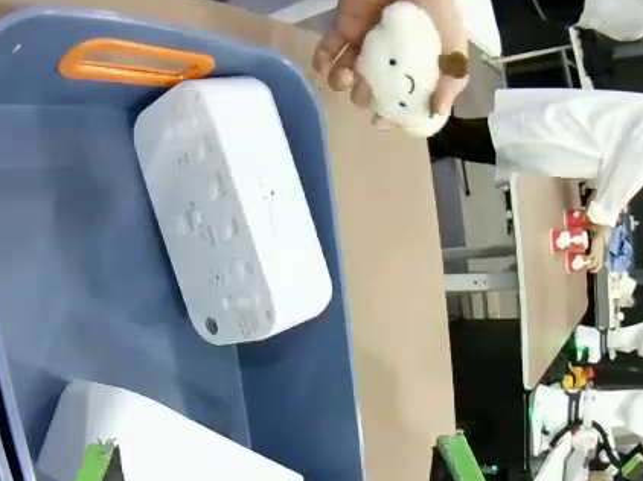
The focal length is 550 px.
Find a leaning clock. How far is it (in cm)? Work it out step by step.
Position in the image: (229, 209)
Edges: (190, 81), (272, 336)
Span in pixels = √((272 - 190)² + (336 - 81)²) = 268 px
Physical span ≈ 13.4 cm
Depth = focal length × physical span / span in pixels = 550 × 13.4 / 268 = 27.5 cm
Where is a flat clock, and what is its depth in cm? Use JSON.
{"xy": [174, 471], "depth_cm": 22.5}
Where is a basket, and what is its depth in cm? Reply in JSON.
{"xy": [84, 314], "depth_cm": 27.8}
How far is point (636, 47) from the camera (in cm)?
309.9
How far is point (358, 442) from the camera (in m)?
0.313
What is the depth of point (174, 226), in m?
0.297
